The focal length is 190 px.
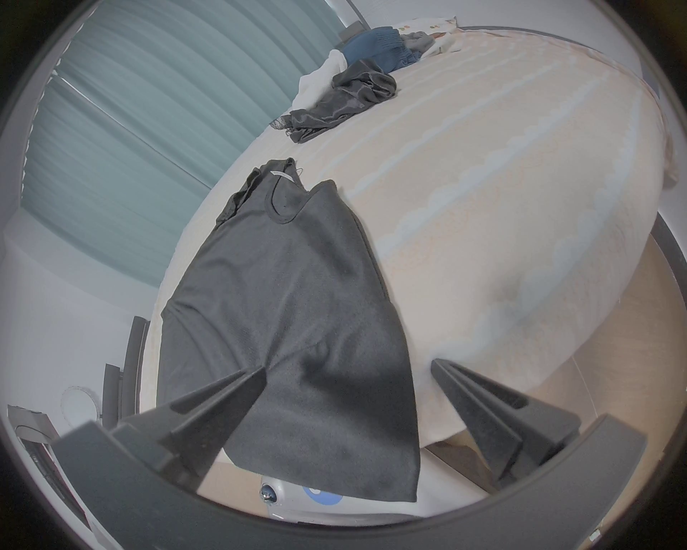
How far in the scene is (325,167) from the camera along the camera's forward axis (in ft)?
0.705

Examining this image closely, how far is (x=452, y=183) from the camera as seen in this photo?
0.109m

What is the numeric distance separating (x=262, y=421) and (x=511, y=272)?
0.600 ft

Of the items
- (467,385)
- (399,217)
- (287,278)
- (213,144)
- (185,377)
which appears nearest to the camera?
(467,385)

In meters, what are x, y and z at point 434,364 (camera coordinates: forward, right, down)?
(0.077, 0.043, 0.042)

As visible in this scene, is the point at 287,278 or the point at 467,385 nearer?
the point at 467,385

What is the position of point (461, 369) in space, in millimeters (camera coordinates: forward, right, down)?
(68, 53, 42)

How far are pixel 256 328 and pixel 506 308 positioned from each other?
0.176 m

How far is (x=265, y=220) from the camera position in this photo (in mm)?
235

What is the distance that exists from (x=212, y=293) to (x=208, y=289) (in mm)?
31

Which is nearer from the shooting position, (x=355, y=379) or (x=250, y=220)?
(x=355, y=379)

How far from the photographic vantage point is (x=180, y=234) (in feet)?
4.915

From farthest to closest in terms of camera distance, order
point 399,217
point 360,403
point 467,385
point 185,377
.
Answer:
1. point 185,377
2. point 399,217
3. point 360,403
4. point 467,385

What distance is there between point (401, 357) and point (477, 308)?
0.146 ft

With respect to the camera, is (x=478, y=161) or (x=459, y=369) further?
(x=478, y=161)

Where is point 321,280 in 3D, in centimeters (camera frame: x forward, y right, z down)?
(13.2, -1.5, 0.3)

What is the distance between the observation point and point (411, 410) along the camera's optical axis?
7.5 centimetres

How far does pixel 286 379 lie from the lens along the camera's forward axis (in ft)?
0.362

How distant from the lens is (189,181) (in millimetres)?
1202

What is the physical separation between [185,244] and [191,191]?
97.8 cm

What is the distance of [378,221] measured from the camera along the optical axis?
13.2cm

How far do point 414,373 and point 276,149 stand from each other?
0.539 metres

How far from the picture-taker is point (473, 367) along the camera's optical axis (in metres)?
0.070
